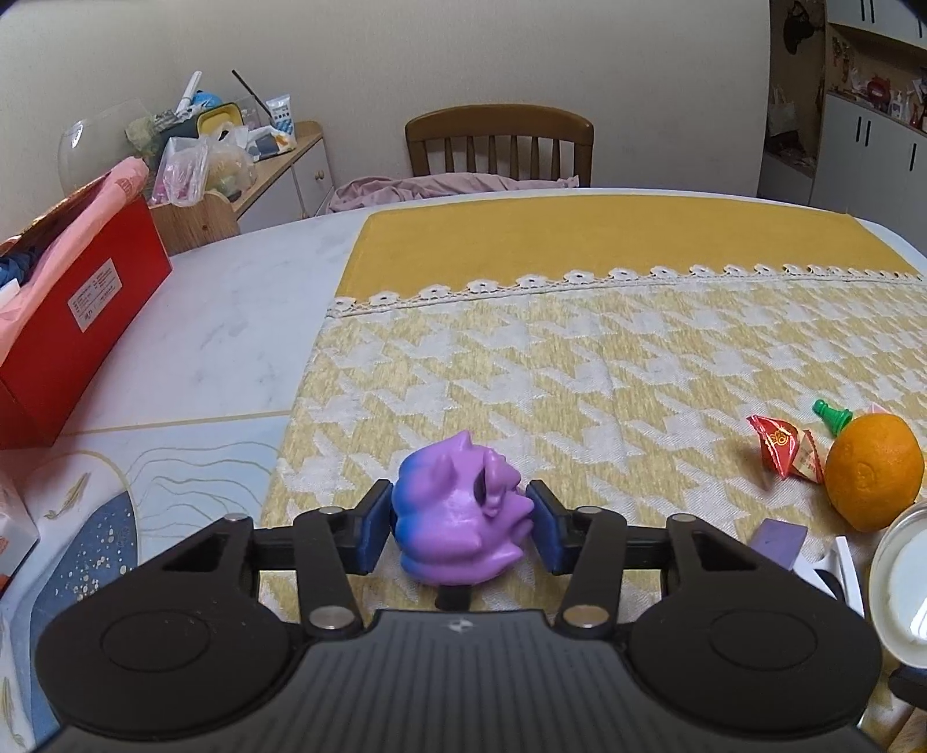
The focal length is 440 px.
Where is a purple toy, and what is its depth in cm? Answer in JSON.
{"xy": [460, 516], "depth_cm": 12.0}
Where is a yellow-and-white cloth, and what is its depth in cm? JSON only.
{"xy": [580, 371], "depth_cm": 22.9}
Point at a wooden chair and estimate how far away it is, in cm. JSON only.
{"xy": [498, 121], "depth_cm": 86.3}
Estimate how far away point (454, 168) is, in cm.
99.3
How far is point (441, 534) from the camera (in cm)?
11.7
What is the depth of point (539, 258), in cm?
32.4
